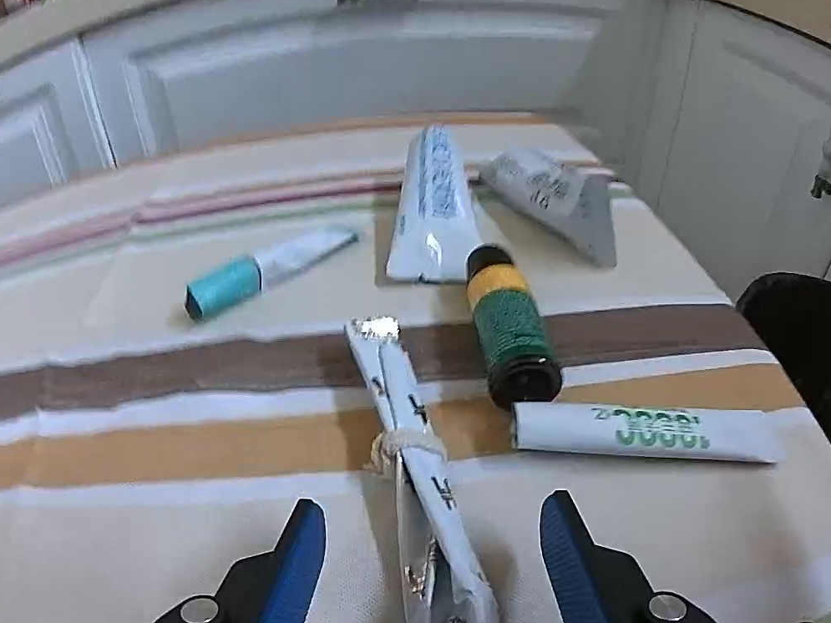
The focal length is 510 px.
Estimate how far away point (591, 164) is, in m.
0.296
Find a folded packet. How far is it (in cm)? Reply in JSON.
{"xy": [549, 190], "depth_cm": 22.0}
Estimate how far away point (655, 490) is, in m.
0.141
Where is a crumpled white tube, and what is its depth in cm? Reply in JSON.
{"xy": [424, 480], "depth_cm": 13.0}
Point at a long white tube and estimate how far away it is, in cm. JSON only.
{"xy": [433, 206], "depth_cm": 22.2}
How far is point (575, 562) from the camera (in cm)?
9.2
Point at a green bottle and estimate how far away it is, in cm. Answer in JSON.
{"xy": [508, 332], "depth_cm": 15.7}
